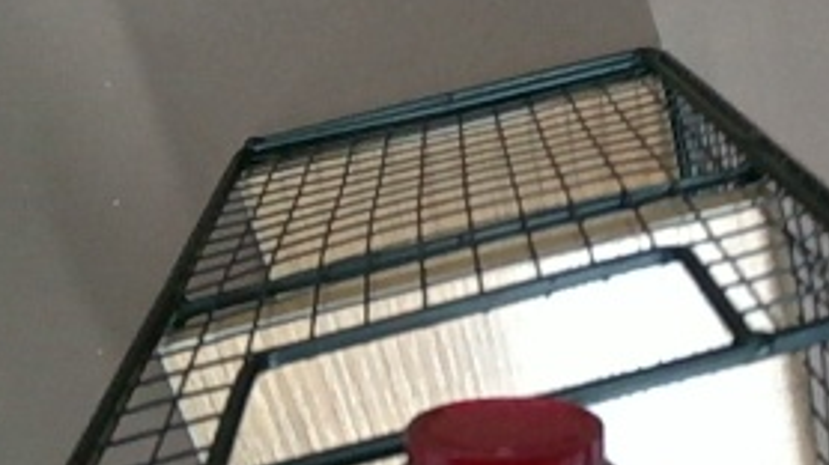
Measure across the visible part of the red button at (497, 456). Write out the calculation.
Real span ≈ 2.3 cm
Endpoints: (410, 456), (603, 456)
Span in pixels = 603 − 410 = 193 px
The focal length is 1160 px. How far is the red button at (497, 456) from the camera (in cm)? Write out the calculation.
Distance from the camera = focal length × real span / span in pixels = 1160 × 2.3 / 193 = 13.8 cm
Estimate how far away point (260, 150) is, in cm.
41.2
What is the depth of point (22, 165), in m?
0.41
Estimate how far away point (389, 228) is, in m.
0.30
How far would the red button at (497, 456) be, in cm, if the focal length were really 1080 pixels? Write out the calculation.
Distance from the camera = focal length × real span / span in pixels = 1080 × 2.3 / 193 = 12.9 cm
